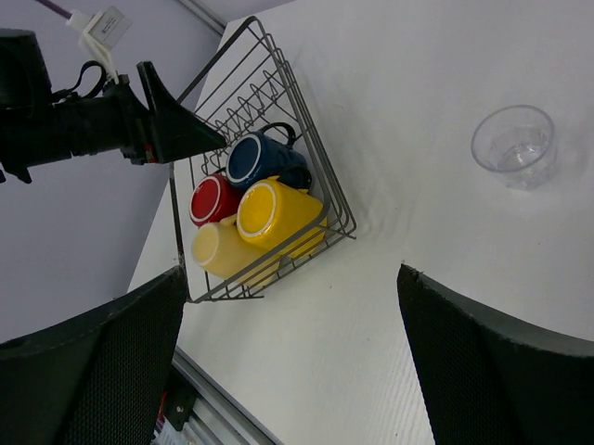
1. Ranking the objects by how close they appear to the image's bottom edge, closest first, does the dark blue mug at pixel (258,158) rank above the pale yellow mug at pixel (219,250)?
No
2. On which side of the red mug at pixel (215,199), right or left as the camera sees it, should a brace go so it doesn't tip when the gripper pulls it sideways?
Right
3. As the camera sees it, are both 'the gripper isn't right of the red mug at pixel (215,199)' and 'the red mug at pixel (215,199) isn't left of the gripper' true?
No
